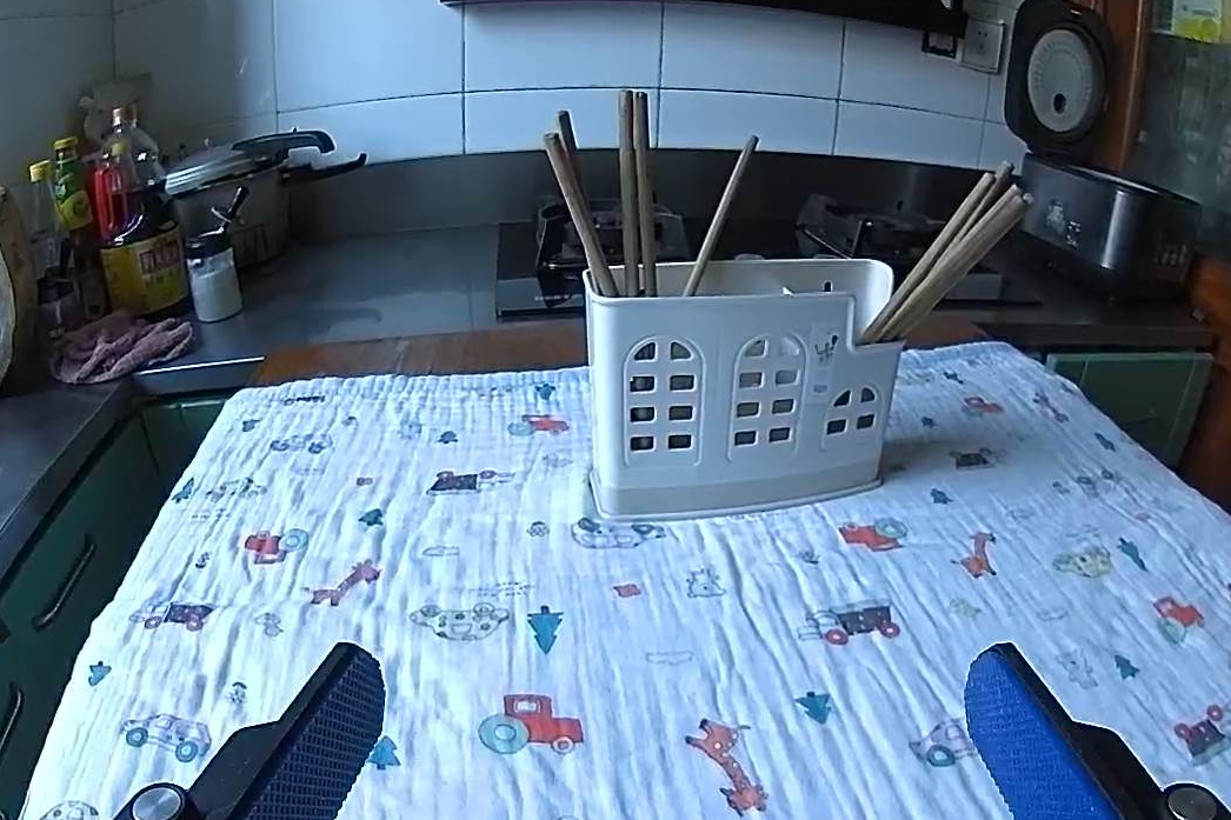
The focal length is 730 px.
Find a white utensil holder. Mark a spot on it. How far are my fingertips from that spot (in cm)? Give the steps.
Where the fingertips would meet: pixel (674, 635), depth ≈ 13.1 cm
White utensil holder: pixel (729, 400), depth ≈ 41.8 cm
Ahead = object depth - fingertip depth = 41.8 - 13.1 = 28.7 cm
Right of the fingertips ≈ 3.1 cm
Down from the fingertips ≈ -6.1 cm
Distance = √(ahead² + right² + down²) = √(28.7² + 3.1² + (-6.1)²) = 29.5 cm
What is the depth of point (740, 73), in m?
1.138
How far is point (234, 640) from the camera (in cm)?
32.7
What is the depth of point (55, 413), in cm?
56.2
